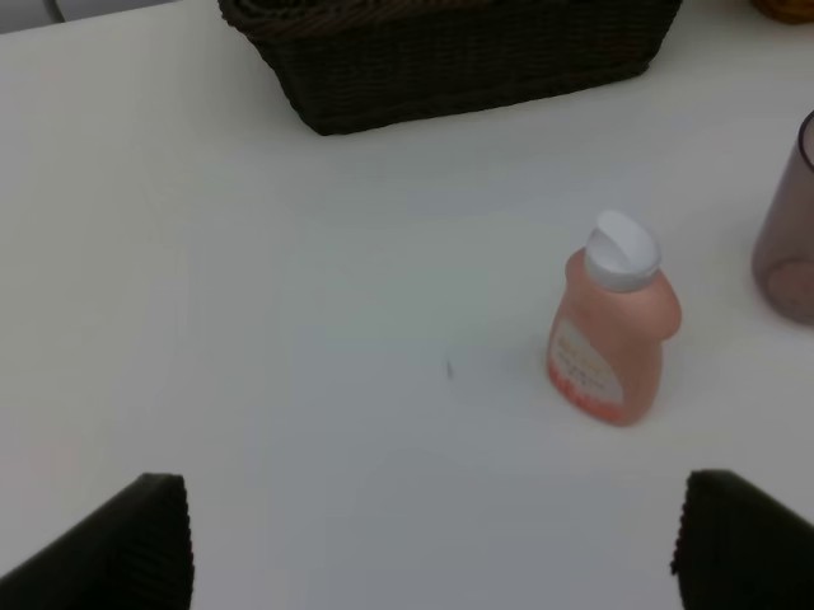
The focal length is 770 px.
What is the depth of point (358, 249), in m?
0.440
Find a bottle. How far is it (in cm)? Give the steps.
Pixel: (611, 336)
Edge pixels: (563, 300), (670, 337)
Span in pixels = sqrt((670 - 563)**2 + (337 - 300)**2) = 113 px
True span ~ 4.6 cm
Distance = focal length * true span / span in pixels = 770 * 4.6 / 113 = 31.3 cm
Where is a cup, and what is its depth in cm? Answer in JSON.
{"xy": [789, 243], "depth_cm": 36.3}
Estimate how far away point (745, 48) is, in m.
0.533
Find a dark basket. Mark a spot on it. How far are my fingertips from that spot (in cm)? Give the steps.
Where the fingertips would meet: at (436, 497), depth ~ 12.4 cm
Dark basket: at (445, 65), depth ~ 46.0 cm
Ahead = object depth - fingertip depth = 46.0 - 12.4 = 33.6 cm
Right of the fingertips ~ 1.5 cm
Down from the fingertips ~ -17.5 cm
Total distance = sqrt(ahead**2 + right**2 + down**2) = sqrt(33.6**2 + 1.5**2 + (-17.5)**2) = 37.9 cm
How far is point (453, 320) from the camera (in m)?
0.410
